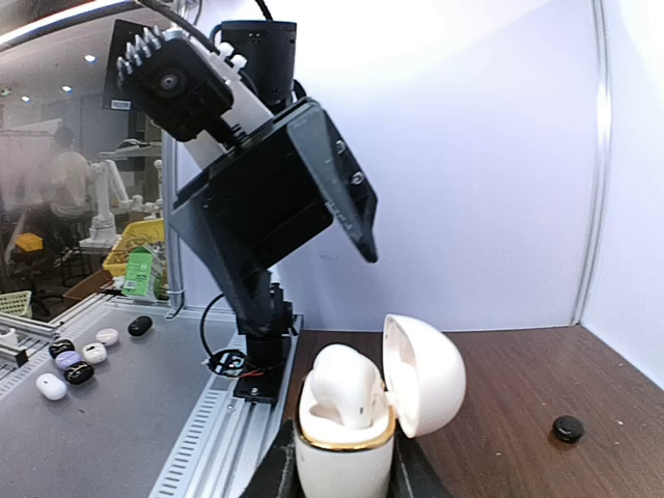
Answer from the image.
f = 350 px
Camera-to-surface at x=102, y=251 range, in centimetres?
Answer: 110.0 centimetres
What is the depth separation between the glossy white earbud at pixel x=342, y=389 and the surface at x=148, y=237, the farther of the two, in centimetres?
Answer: 91.8 centimetres
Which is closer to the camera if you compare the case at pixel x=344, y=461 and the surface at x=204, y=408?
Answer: the case at pixel x=344, y=461
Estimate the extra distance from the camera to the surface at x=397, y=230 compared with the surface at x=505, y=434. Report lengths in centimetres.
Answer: 32.5 centimetres
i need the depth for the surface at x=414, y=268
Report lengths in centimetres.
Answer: 75.2 centimetres
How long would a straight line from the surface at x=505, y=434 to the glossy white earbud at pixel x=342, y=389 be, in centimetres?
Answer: 47.6 centimetres
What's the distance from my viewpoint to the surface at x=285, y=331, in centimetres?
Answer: 55.1 centimetres
